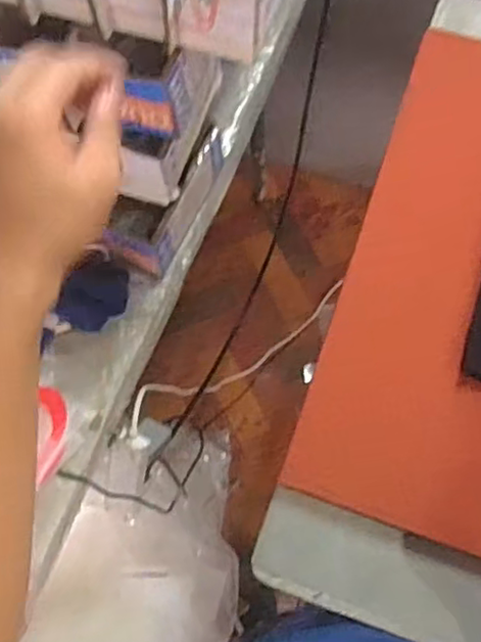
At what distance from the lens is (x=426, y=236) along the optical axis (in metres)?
0.545

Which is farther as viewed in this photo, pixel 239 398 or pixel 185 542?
pixel 239 398

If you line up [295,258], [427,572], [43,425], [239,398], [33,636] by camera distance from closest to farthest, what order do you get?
[427,572] → [43,425] → [33,636] → [239,398] → [295,258]

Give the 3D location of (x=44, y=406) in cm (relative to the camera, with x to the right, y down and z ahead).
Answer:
(-19.6, 8.5, 65.6)

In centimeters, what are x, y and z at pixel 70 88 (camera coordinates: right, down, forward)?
(-8.7, -11.9, 33.6)

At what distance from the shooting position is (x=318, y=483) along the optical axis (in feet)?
1.683

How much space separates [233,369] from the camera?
1449 mm

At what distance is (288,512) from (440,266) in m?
0.235

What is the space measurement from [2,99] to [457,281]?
14.84 inches

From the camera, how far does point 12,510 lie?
13.03 inches

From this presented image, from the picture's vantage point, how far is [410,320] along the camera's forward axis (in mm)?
536

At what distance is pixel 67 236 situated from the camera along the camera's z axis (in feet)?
1.090

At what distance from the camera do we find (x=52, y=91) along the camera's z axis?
32.7 cm

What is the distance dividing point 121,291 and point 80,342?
6.6cm

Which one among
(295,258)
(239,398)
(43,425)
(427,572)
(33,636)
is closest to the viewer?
(427,572)

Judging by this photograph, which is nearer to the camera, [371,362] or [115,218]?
[371,362]

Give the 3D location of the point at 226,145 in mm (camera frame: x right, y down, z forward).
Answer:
(-17, -204, 764)

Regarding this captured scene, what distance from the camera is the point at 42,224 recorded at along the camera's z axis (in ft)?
1.058

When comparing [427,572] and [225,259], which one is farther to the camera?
[225,259]

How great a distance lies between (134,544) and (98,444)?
359 millimetres

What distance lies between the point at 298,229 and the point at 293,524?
1187 mm

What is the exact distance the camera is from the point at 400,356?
0.534m

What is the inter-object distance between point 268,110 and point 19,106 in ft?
3.378
